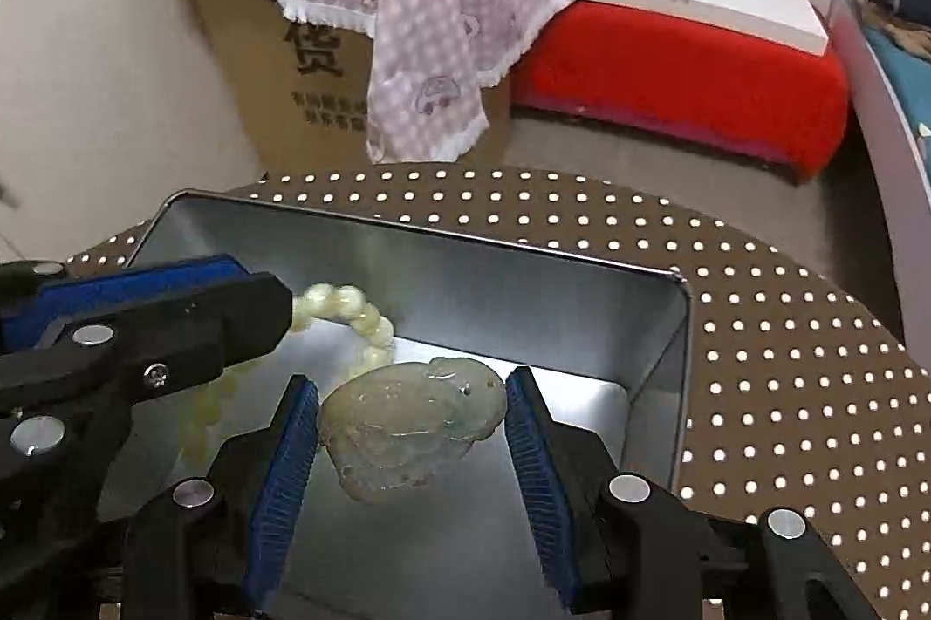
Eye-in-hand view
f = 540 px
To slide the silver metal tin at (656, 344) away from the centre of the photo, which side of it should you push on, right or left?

left

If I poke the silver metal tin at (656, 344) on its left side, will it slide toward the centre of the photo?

no

